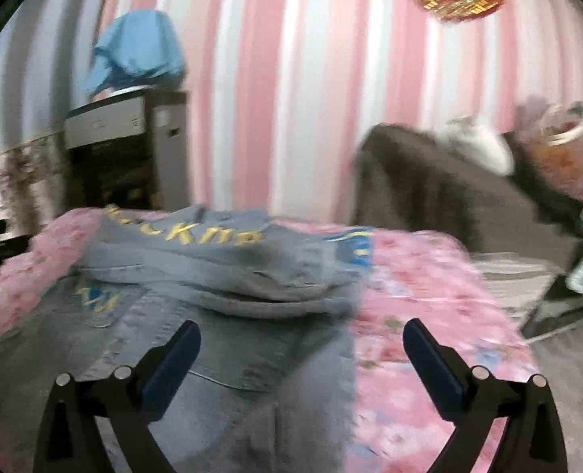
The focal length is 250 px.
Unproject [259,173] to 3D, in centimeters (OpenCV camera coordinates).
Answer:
(-12.0, -23.6, 90.0)

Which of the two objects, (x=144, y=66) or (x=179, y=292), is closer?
(x=179, y=292)

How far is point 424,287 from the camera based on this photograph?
12.61 inches

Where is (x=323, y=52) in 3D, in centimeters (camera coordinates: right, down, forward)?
(10.1, -62.9, 66.7)

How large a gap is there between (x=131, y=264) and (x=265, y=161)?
684 millimetres

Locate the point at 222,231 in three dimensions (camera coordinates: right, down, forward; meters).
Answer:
(-0.101, -0.008, 0.350)

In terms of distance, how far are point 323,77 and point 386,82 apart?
0.740ft

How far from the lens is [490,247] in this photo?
41.6cm

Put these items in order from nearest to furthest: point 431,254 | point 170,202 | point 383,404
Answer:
point 383,404 → point 431,254 → point 170,202

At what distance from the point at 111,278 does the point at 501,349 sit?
0.51m

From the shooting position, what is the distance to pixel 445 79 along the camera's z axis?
66.2 centimetres

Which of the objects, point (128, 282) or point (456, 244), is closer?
point (128, 282)

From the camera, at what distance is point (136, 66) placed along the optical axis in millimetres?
480

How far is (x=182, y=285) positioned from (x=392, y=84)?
883mm

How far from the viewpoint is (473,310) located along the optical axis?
0.899ft

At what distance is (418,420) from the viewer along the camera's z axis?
0.15 meters

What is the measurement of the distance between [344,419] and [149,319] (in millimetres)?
212

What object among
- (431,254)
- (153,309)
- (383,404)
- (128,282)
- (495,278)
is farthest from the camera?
(495,278)

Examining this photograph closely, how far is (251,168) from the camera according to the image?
89.2 cm

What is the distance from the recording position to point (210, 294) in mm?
262

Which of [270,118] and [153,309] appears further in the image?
[270,118]

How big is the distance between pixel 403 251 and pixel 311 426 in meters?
0.34

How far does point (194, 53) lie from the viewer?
667 mm
